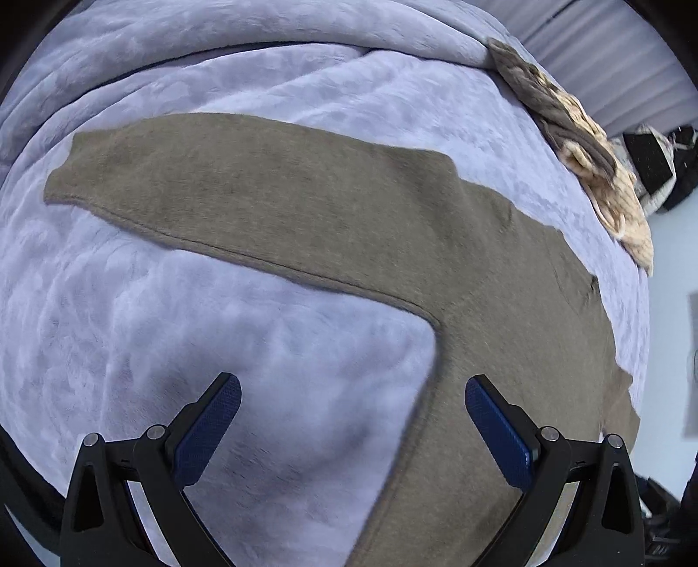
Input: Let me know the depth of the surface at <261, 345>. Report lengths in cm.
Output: approx. 16.2 centimeters
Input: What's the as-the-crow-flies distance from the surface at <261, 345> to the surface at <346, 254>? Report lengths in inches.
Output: approx. 3.4 inches
